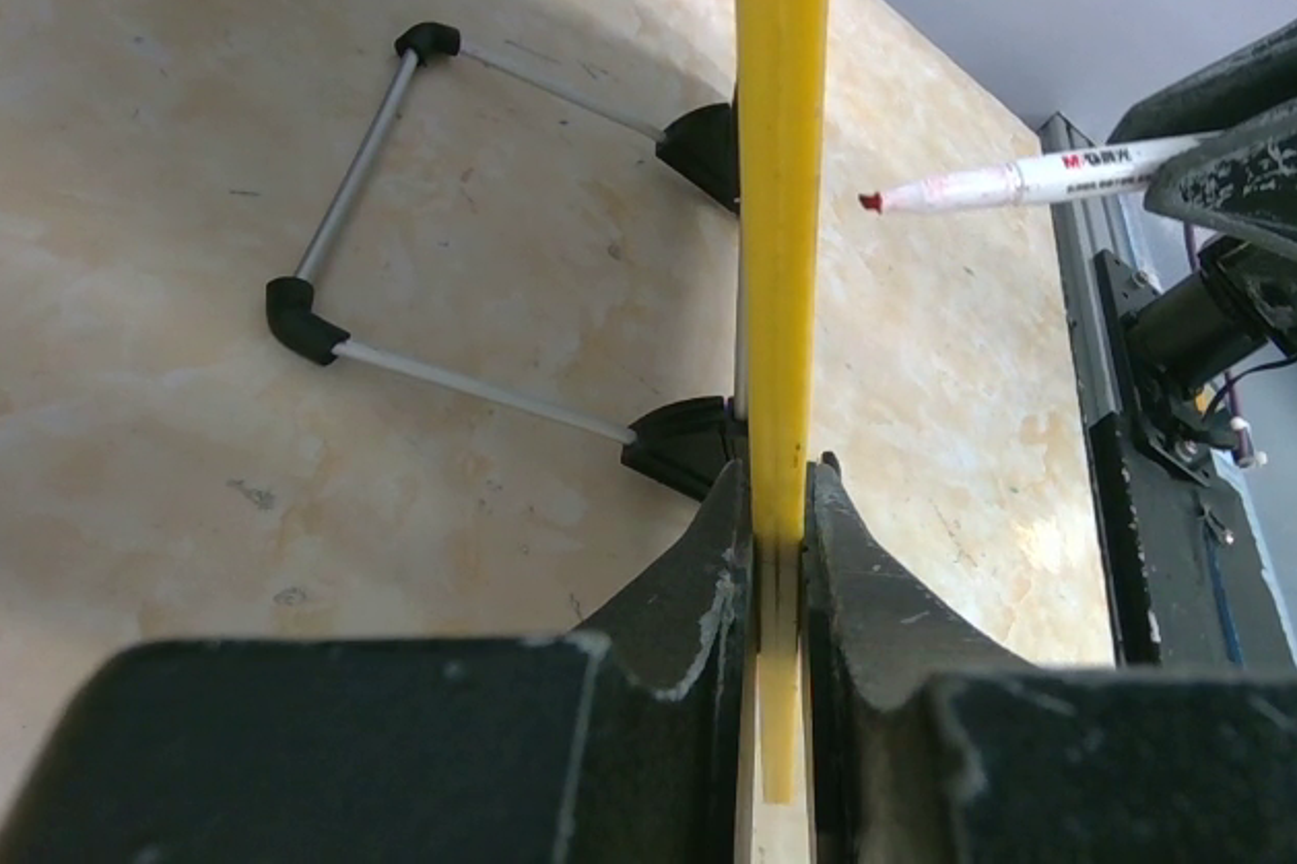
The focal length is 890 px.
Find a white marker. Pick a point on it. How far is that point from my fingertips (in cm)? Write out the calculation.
Where the fingertips would meet: pixel (779, 485), depth ≈ 14.9 cm
White marker: pixel (1095, 172), depth ≈ 17.9 cm
Forward = object depth - fingertip depth = 17.9 - 14.9 = 3.0 cm
Right of the fingertips ≈ 6.4 cm
Down from the fingertips ≈ -5.9 cm
Total distance = sqrt(forward^2 + right^2 + down^2) = sqrt(3.0^2 + 6.4^2 + (-5.9)^2) = 9.2 cm
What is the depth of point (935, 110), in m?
0.62
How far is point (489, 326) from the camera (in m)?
0.27
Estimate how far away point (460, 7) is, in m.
0.35
